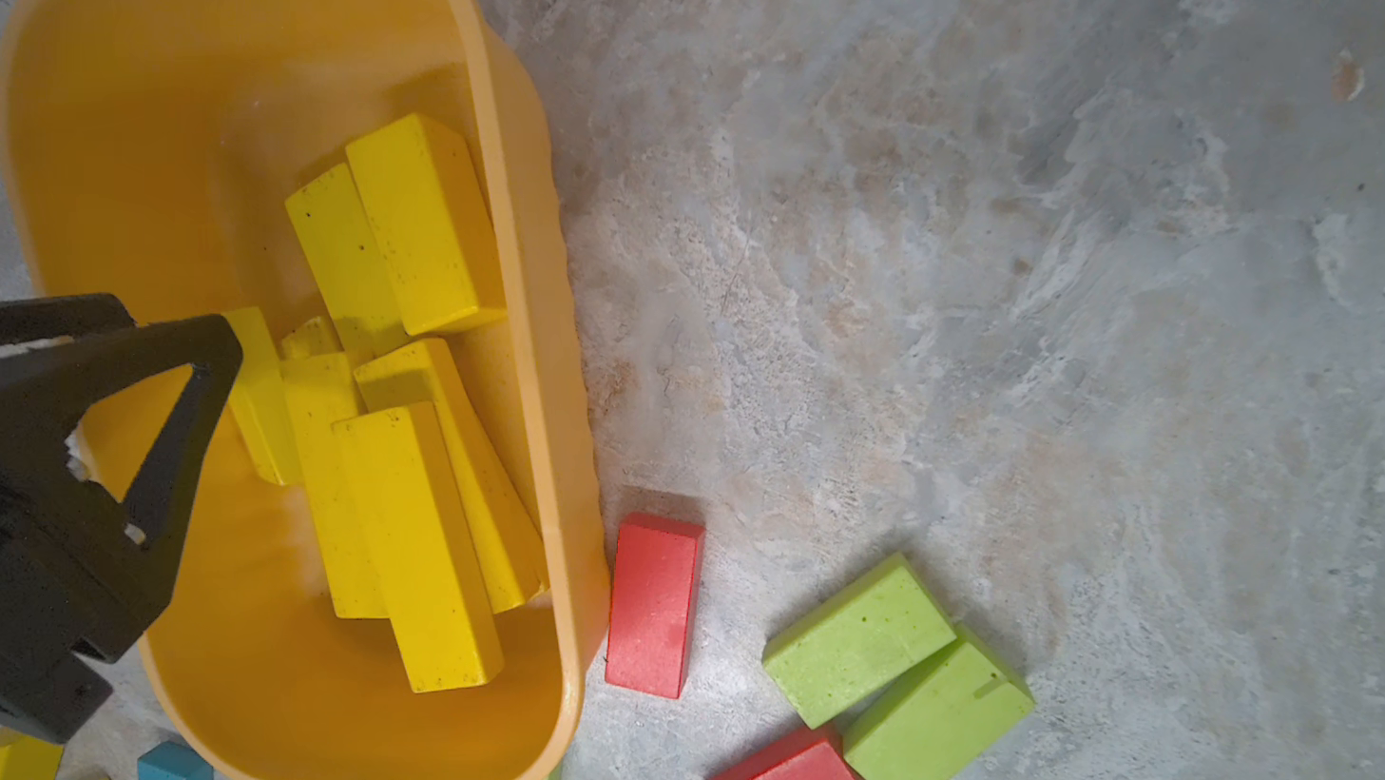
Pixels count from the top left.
End to end, the yellow block located at x=395, y=459 spans about 89 mm.
Measured point to point, the yellow block located at x=395, y=459 and the orange-yellow tub located at x=238, y=31 are 139 mm apart.
A gripper closing on the yellow block located at x=395, y=459 needs an opening of about 32 mm.
